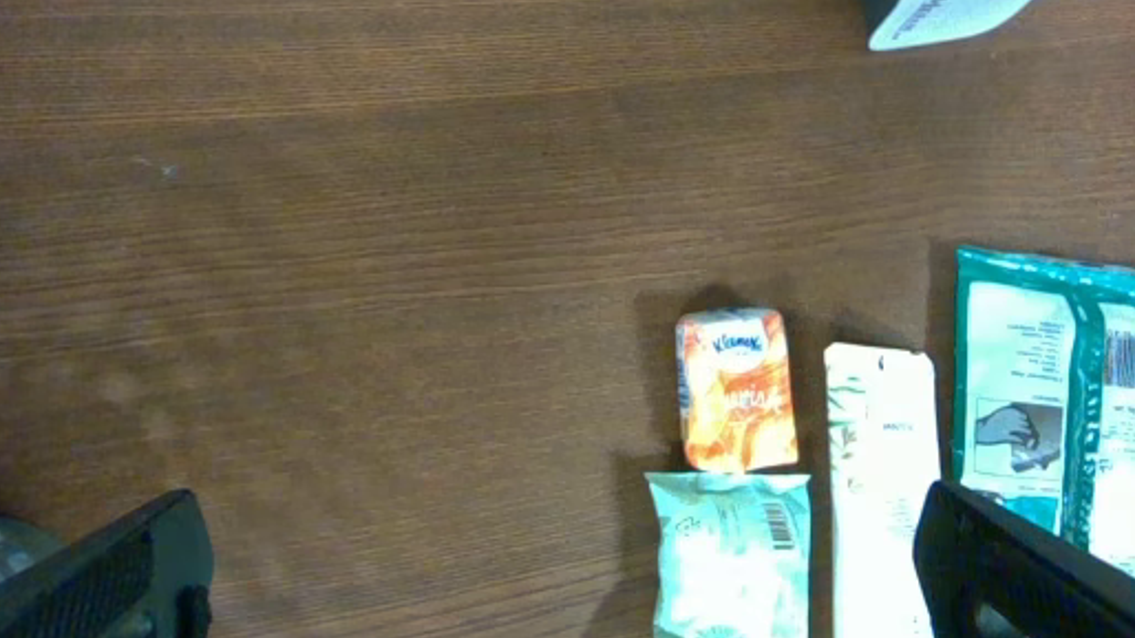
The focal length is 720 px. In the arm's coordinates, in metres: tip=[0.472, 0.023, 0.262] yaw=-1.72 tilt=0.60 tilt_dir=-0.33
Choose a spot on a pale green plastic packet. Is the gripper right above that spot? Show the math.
Pale green plastic packet: pixel (734, 517)
Where the gripper would land: (499, 410)
Offset right in the picture ≈ 0.113 m
Offset up in the picture ≈ -0.049 m
Picture right, in the arm's axes = (cos(yaw), sin(yaw)) = (cos(-1.72), sin(-1.72)) = (-0.149, -0.989)
Picture up, in the arm's axes = (-sin(yaw), cos(yaw)) = (0.989, -0.149)
Move = offset right * picture right + offset up * picture up = 0.113 * (-0.149, -0.989) + (-0.049) * (0.989, -0.149) = (-0.065, -0.104) m
New position = tip + move = (0.472, 0.023) + (-0.065, -0.104) = (0.407, -0.081) m
Distance to move = sqrt((-0.065)^2 + (-0.104)^2) = 0.123 m
Lined up (within 0.02 m)? 0.123 >= 0.02, so no
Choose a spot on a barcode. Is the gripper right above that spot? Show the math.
Barcode: pixel (1127, 347)
Where the gripper would land: (499, 410)
Offset right in the picture ≈ 0.344 m
Offset up in the picture ≈ 0.037 m
Picture right, in the arm's axes = (cos(yaw), sin(yaw)) = (cos(-1.72), sin(-1.72)) = (-0.149, -0.989)
Picture up, in the arm's axes = (-sin(yaw), cos(yaw)) = (0.989, -0.149)
Move = offset right * picture right + offset up * picture up = 0.344 * (-0.149, -0.989) + 0.037 * (0.989, -0.149) = (-0.015, -0.346) m
New position = tip + move = (0.472, 0.023) + (-0.015, -0.346) = (0.457, -0.323) m
Distance to move = sqrt((-0.015)^2 + (-0.346)^2) = 0.346 m
Lined up (within 0.02 m)? 0.346 >= 0.02, so no
